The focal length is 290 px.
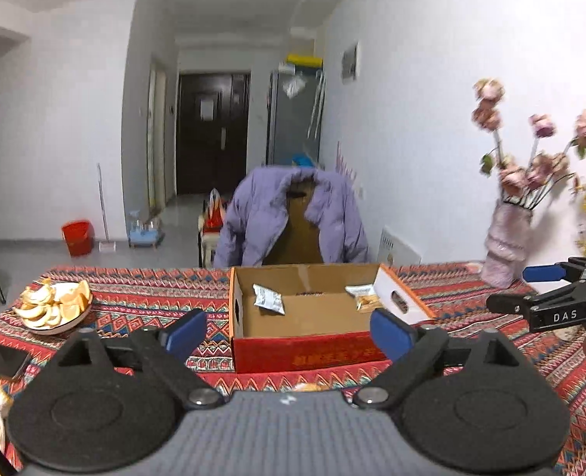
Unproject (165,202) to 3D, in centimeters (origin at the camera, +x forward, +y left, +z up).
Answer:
(405.4, 191.7, 54.7)

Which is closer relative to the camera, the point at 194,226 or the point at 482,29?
the point at 482,29

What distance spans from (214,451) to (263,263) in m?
1.323

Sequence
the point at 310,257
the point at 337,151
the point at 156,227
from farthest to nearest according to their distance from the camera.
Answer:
the point at 156,227, the point at 337,151, the point at 310,257

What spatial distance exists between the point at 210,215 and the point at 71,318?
51.55 inches

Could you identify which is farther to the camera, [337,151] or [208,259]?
[337,151]

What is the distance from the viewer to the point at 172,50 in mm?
3327

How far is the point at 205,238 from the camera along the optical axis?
1.557 metres

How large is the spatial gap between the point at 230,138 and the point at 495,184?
4226 millimetres

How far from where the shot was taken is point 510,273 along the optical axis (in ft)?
2.115

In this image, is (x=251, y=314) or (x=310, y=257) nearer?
(x=251, y=314)

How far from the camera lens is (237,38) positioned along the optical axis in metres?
3.544

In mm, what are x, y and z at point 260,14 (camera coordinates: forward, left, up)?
(2817, 399, 2814)

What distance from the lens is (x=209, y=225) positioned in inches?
63.41

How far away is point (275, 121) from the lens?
2832 millimetres

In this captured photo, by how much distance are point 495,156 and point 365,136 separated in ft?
4.048

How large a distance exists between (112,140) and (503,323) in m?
2.913

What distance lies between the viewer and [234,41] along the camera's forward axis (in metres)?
3.584

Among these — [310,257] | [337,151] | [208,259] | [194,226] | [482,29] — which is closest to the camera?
[482,29]

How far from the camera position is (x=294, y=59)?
9.093ft

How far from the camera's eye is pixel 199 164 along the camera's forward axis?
4462mm

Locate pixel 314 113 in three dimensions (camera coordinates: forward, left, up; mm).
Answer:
(2866, -227, 1323)

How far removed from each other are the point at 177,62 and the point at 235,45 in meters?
0.956
